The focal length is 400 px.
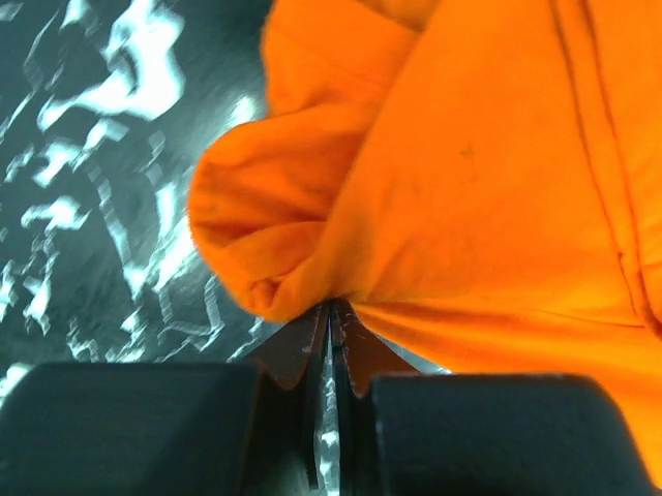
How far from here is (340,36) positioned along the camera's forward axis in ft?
0.390

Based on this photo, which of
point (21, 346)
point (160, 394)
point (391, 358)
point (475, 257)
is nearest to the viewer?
point (160, 394)

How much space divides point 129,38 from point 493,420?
14.4cm

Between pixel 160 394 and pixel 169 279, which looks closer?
pixel 160 394

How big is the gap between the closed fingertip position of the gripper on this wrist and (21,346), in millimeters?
128

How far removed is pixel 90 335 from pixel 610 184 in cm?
19.8

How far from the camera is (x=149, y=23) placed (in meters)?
0.123

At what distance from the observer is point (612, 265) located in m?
0.137

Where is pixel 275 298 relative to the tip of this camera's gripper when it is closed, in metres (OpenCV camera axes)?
(-0.017, -0.004, -0.013)

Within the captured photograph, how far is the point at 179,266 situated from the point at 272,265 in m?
0.039

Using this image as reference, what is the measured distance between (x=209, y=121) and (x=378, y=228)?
0.066m

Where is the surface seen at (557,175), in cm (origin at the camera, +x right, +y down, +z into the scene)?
(7.3, -2.5, 13.0)

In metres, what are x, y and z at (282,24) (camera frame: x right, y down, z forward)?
(-0.015, -0.067, 0.118)

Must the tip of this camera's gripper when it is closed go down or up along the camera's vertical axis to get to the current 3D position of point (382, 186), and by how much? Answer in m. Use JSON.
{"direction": "up", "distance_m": 0.040}

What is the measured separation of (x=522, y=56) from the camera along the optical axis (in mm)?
119

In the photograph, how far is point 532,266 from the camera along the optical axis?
139 mm

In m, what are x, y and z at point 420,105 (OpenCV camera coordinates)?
(0.027, -0.045, 0.123)

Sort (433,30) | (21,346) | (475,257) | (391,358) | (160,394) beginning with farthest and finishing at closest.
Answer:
1. (21,346)
2. (475,257)
3. (433,30)
4. (391,358)
5. (160,394)

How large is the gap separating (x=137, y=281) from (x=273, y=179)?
2.70 inches

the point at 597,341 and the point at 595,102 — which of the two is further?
the point at 597,341

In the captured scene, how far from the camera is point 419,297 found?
0.144 m

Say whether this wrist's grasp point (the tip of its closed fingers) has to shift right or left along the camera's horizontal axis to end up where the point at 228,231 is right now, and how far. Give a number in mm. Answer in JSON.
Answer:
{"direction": "left", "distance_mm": 33}

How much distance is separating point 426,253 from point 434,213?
1.4 cm

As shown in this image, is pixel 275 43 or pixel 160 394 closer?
pixel 160 394

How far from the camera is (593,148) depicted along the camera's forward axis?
0.418 feet

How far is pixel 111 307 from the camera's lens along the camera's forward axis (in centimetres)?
15.6

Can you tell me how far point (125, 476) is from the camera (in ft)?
0.093
